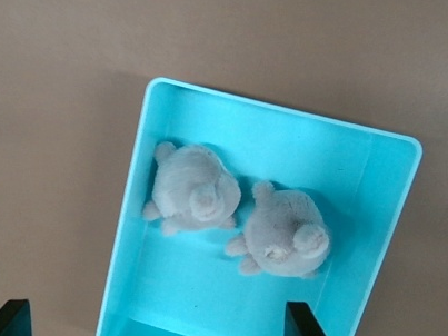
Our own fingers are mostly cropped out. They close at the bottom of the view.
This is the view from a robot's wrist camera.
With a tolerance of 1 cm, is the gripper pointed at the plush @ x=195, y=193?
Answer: no
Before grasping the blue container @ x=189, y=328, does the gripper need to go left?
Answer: no
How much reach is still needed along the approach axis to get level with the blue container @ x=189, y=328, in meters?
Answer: roughly 0.359 m
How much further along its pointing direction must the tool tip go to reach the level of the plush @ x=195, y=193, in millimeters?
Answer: roughly 247 mm
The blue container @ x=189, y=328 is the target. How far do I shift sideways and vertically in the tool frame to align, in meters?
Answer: right: 0.016 m, down: 0.176 m
